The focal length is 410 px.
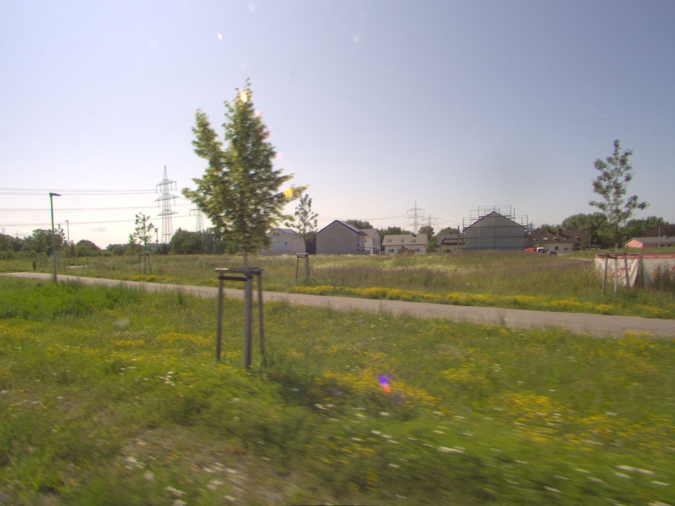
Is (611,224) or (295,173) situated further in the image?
(611,224)

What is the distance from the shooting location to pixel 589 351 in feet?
28.8

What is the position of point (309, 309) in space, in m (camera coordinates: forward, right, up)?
(13.57, -0.93, -1.78)

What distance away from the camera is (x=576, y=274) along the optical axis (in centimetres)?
1976

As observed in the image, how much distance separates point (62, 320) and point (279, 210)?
31.9 feet

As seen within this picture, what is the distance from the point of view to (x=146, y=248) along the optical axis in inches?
1224

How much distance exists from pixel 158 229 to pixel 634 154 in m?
29.6

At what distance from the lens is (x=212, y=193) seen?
19.1 feet

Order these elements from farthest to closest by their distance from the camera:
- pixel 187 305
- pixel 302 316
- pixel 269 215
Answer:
pixel 187 305 > pixel 302 316 > pixel 269 215

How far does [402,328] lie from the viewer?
10426mm

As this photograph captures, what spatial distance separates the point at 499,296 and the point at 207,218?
13.8 metres

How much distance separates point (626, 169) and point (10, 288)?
29.7m

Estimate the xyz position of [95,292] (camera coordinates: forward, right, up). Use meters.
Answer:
(18.73, -11.12, -1.72)

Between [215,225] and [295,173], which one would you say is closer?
[295,173]

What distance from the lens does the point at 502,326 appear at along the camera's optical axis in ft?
35.4

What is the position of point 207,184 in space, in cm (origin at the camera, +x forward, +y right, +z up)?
(681, -215, 108)

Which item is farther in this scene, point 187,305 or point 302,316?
point 187,305

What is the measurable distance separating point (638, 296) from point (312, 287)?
43.6 feet

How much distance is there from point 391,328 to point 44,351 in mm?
7609

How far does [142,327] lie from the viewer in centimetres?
1202

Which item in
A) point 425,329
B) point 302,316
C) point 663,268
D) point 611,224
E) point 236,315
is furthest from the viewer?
point 663,268

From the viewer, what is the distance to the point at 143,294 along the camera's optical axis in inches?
697

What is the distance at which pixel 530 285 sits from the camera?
19.9m
